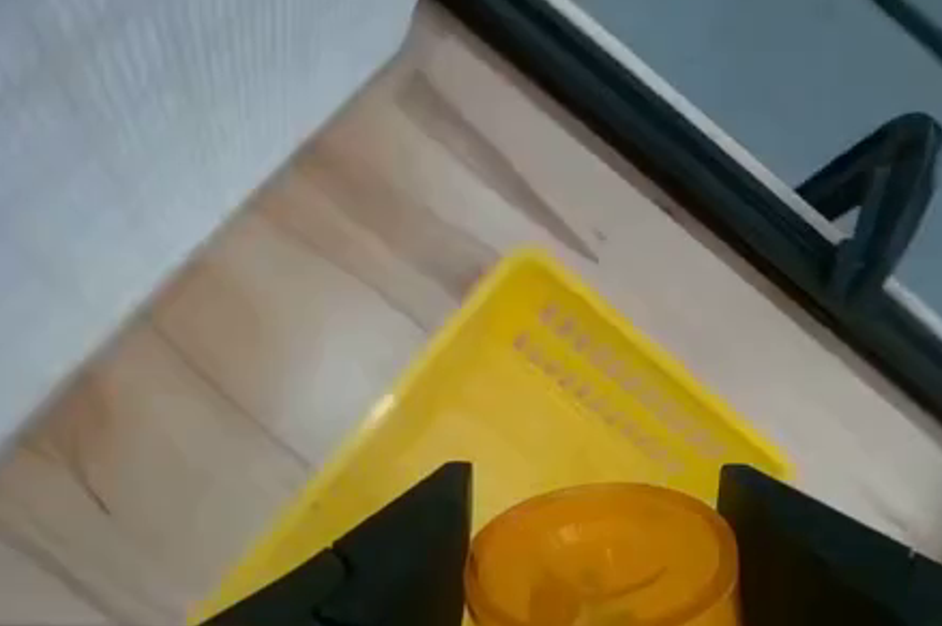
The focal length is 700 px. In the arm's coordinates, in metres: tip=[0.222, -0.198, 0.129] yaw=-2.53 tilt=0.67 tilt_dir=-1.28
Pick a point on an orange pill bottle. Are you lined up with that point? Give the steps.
Orange pill bottle: pixel (599, 594)
Spot straight below the gripper: (599, 492)
Offset right in the picture: about -0.007 m
Offset up in the picture: about -0.015 m
Picture right, in the arm's axes = (cos(yaw), sin(yaw)) = (cos(-2.53), sin(-2.53)) = (-0.819, -0.574)
Picture up, in the arm's axes = (-sin(yaw), cos(yaw)) = (0.574, -0.819)
Move = offset right * picture right + offset up * picture up = -0.007 * (-0.819, -0.574) + (-0.015) * (0.574, -0.819) = (-0.003, 0.016) m
Goal = tip + move = (0.222, -0.198) + (-0.003, 0.016) = (0.219, -0.182) m
Distance to move = sqrt((-0.003)^2 + 0.016^2) = 0.016 m
Lined up (within 0.02 m)? 0.016 < 0.02, so yes
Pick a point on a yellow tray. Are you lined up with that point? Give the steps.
Yellow tray: pixel (531, 391)
Spot straight below the gripper: (599, 492)
Offset right in the picture: about 0.022 m (measured in the arm's xy plane; from this camera angle, the point appears left of the landing spot)
Offset up in the picture: about 0.051 m
Picture right, in the arm's axes = (cos(yaw), sin(yaw)) = (cos(-2.53), sin(-2.53)) = (-0.819, -0.574)
Picture up, in the arm's axes = (-sin(yaw), cos(yaw)) = (0.574, -0.819)
Move = offset right * picture right + offset up * picture up = 0.022 * (-0.819, -0.574) + 0.051 * (0.574, -0.819) = (0.011, -0.054) m
Goal = tip + move = (0.222, -0.198) + (0.011, -0.054) = (0.233, -0.252) m
Distance to move = sqrt(0.011^2 + (-0.054)^2) = 0.055 m
Lined up (within 0.02 m)? 0.055 >= 0.02, so no
